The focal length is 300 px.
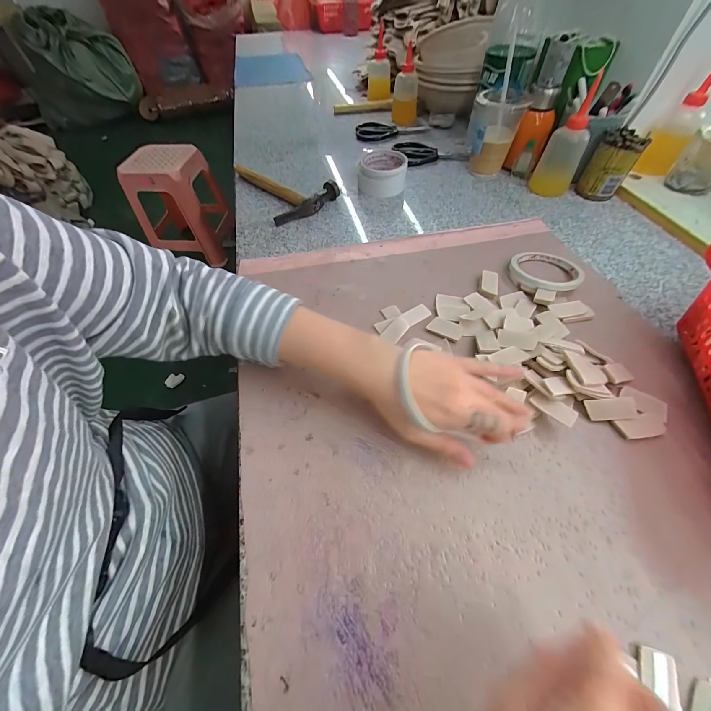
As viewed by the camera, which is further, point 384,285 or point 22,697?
point 384,285

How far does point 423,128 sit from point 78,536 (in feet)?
3.23

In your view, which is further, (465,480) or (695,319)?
(695,319)

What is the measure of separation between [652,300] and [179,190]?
1745 mm

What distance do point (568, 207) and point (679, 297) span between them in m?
0.23

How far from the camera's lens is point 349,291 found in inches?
17.35

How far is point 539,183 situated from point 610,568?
0.61 m

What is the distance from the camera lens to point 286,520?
27.9cm

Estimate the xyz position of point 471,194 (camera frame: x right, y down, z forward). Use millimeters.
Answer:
(219, -303, 571)

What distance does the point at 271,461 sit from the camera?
1.016 feet

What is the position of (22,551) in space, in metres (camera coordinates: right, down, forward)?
(-0.206, 0.121, 0.188)

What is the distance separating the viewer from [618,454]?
30.0cm

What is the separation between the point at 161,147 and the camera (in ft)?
5.07

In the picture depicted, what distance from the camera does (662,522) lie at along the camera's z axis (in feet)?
0.88

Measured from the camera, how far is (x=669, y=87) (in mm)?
482

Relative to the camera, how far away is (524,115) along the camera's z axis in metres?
0.53

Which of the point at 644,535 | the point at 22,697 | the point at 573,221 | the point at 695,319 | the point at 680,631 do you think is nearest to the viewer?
the point at 22,697

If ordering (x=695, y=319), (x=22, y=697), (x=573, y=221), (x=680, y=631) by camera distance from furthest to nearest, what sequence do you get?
1. (x=573, y=221)
2. (x=695, y=319)
3. (x=680, y=631)
4. (x=22, y=697)

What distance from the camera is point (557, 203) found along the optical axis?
548 millimetres

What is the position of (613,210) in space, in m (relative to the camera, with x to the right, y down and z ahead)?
(0.449, -0.252, 0.529)

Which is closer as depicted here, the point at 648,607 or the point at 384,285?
the point at 648,607

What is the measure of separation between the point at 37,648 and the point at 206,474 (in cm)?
25.9

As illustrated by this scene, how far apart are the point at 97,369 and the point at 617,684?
0.41 m
